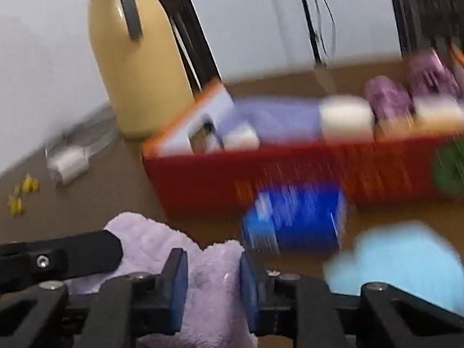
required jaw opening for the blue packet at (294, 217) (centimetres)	8.0
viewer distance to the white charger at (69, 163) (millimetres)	579
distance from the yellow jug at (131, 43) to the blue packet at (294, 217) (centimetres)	41.4
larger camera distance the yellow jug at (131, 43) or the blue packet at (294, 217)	yellow jug
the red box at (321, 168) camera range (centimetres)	31.8
